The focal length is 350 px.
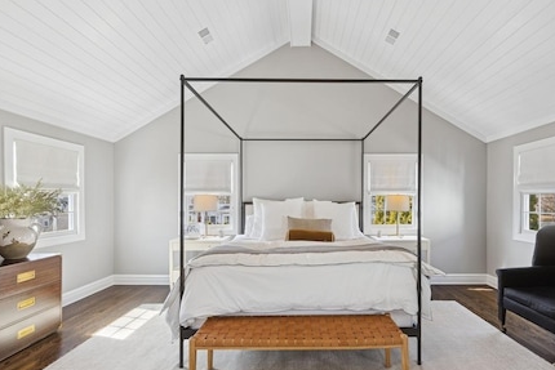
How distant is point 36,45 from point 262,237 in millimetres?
2888

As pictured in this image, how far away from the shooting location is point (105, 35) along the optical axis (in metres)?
3.46

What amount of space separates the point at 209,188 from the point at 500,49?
3922mm

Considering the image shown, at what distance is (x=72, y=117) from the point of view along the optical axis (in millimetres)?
4418

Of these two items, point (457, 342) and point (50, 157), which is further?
point (50, 157)

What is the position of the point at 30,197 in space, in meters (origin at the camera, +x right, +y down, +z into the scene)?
(-2.16, 0.12, 3.26)

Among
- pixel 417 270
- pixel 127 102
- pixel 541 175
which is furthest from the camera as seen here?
pixel 127 102

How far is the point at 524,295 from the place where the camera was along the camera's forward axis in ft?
9.14

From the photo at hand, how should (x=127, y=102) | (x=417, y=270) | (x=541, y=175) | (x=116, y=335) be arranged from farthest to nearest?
(x=127, y=102) > (x=541, y=175) > (x=116, y=335) > (x=417, y=270)

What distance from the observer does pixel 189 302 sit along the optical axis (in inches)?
102

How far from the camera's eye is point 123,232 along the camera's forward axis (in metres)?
5.36

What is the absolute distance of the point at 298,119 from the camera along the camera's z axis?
5.22 metres

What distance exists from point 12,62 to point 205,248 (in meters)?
2.68

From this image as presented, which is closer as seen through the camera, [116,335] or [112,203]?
[116,335]

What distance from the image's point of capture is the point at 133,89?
14.8 ft

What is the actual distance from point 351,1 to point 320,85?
1.45 metres

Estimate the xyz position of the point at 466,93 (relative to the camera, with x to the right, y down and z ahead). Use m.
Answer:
(2.34, -1.12, 4.25)

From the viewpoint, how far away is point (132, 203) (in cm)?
536

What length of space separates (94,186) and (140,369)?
10.1 ft

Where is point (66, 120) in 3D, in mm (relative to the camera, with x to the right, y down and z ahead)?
(-2474, -748, 4389)

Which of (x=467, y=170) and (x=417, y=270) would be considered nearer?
(x=417, y=270)

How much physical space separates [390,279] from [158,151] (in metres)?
3.97

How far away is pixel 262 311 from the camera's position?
2.58 metres
